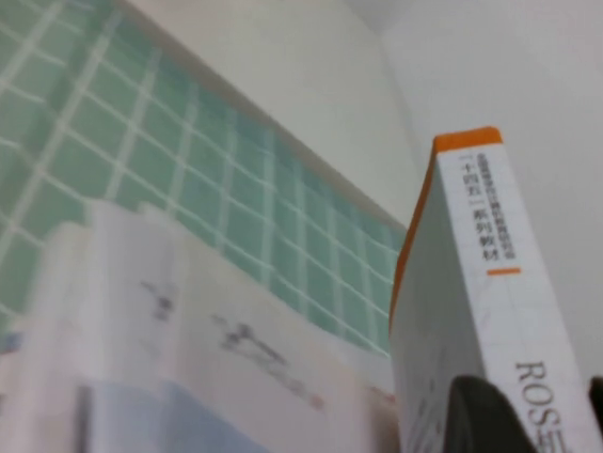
I need the actual distance from the point at (562, 357) to the point at (462, 409), not the on-screen one.
~2.2 cm
How far away does the point at (538, 118) sit from the point where this was shot?
~68.5 cm
From this vantage point, how far off is the point at (457, 394)?
~10.6 cm
For this image, determine the depth of the point at (143, 116).
~43.4 cm
Which object has the greater depth, the point at (156, 74) or the point at (527, 377)?
the point at (156, 74)
distance from camera to the point at (462, 409)?
~10.0 cm
Looking at this photo, what's the depth of the point at (562, 357)?
~11.0 cm
